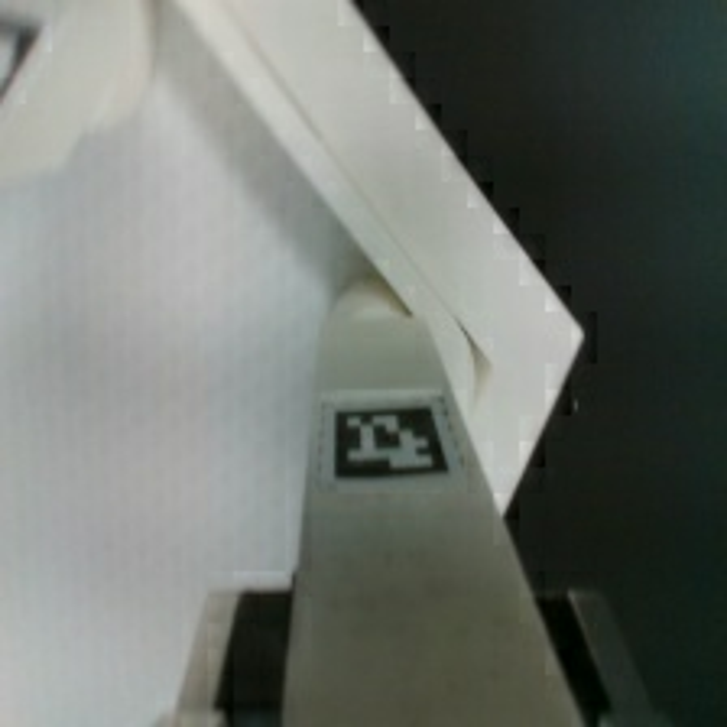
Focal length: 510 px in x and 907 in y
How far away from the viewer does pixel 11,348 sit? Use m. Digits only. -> 0.171
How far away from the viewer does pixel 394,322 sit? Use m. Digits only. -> 0.156
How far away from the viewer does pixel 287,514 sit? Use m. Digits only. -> 0.186
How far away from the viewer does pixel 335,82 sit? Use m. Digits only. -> 0.140
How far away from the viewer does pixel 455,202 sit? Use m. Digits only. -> 0.147
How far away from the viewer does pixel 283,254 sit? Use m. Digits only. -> 0.173
